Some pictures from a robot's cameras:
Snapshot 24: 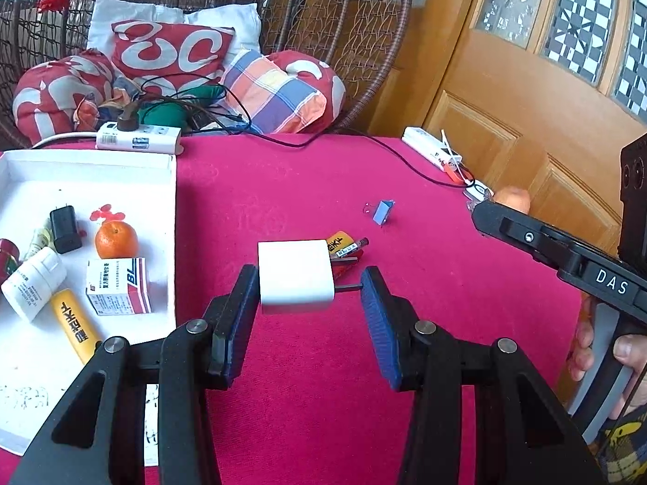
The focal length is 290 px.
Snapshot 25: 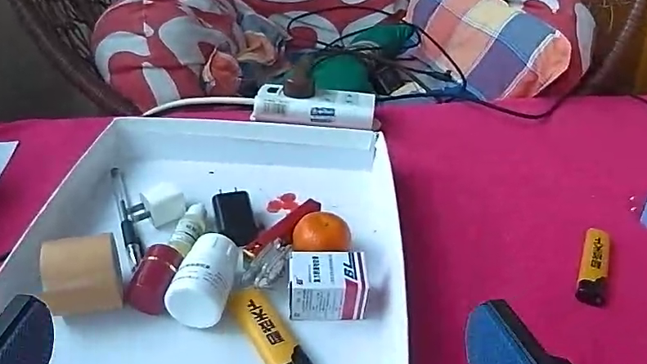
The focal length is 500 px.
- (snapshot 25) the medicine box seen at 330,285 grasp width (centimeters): 5.1
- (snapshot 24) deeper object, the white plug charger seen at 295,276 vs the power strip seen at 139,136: power strip
